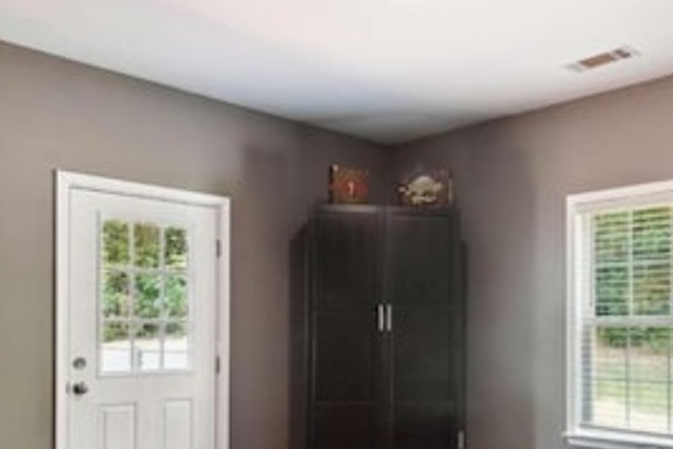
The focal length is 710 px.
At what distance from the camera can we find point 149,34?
13.0ft

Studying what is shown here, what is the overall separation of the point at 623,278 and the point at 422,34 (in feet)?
6.20

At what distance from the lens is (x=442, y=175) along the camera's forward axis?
16.7ft

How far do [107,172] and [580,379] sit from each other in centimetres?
310

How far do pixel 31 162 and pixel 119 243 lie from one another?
604 millimetres

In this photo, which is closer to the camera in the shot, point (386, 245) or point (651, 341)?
point (651, 341)

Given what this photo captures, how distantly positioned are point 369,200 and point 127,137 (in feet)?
5.67

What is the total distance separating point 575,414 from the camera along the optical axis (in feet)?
14.0

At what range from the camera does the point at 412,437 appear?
4604mm

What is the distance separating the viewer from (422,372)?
4.69m

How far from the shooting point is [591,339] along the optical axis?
170 inches

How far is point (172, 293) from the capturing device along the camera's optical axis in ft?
15.0

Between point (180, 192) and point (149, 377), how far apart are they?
1137 millimetres

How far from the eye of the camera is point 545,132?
15.6 feet

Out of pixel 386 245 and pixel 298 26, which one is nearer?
pixel 298 26

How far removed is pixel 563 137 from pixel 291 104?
180cm

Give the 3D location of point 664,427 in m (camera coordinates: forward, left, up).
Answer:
(3.84, -1.94, -1.19)

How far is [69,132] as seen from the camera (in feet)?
14.2

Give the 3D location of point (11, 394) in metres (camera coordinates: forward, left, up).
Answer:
(3.91, 1.65, -0.91)

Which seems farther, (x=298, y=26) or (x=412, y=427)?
(x=412, y=427)

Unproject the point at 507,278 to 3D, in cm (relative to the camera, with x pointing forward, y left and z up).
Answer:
(483, -120, -38)
